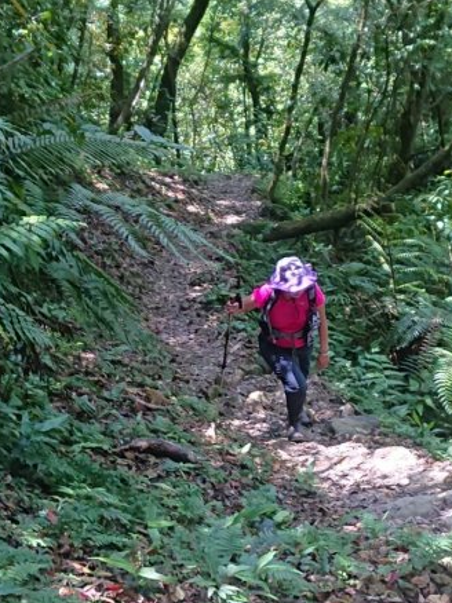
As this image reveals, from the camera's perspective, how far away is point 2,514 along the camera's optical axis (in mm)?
4050

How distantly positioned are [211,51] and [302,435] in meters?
21.3

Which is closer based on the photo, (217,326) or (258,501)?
(258,501)

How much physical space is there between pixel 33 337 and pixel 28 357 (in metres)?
0.76

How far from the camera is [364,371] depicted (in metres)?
9.06

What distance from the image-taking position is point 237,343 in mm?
9515

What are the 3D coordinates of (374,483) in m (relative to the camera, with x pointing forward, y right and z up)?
(6.32, 1.11, -1.36)

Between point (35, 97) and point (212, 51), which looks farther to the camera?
point (212, 51)

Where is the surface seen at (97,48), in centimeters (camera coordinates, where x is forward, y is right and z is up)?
(1666, -258, 505)

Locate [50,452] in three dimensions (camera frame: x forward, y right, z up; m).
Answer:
(4.75, -0.97, -0.83)

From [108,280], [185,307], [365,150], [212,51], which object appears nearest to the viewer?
[108,280]

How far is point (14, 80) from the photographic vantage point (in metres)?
6.24

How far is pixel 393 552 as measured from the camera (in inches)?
197

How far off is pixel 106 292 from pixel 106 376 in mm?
1942

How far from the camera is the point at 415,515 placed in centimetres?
561

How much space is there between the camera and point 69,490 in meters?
4.41

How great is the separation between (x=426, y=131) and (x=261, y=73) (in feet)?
34.9

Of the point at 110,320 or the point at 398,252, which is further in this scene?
the point at 398,252

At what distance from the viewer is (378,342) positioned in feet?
31.3

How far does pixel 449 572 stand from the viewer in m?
4.82

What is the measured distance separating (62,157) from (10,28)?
2793mm

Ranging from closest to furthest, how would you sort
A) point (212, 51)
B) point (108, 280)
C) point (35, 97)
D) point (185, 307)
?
1. point (108, 280)
2. point (35, 97)
3. point (185, 307)
4. point (212, 51)

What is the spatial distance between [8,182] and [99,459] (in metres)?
1.75
